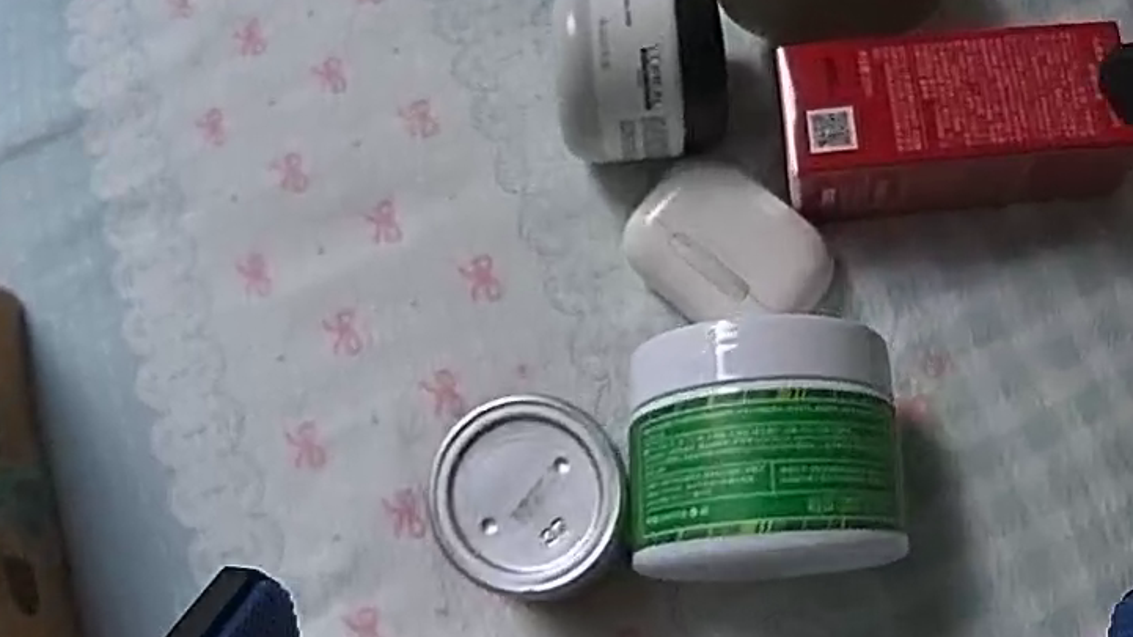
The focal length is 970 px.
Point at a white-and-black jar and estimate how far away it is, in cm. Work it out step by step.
Location: (637, 69)
Edges: (557, 76), (726, 62)
Span in the image = √((726 - 557)² + (76 - 62)²) = 170 px
True span ≈ 4.7 cm
Depth = focal length · true span / span in the image = 970 · 4.7 / 170 = 26.8 cm
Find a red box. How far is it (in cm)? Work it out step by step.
Location: (959, 117)
Edges: (953, 29), (971, 206)
Span in the image = √((971 - 953)² + (206 - 29)²) = 178 px
True span ≈ 5.2 cm
Depth = focal length · true span / span in the image = 970 · 5.2 / 178 = 28.3 cm
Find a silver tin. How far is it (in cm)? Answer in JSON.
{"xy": [530, 497], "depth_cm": 24.1}
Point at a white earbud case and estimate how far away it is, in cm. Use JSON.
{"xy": [731, 246], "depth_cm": 27.6}
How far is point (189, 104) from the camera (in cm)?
31.2
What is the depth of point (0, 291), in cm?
28.6
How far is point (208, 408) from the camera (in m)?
0.285
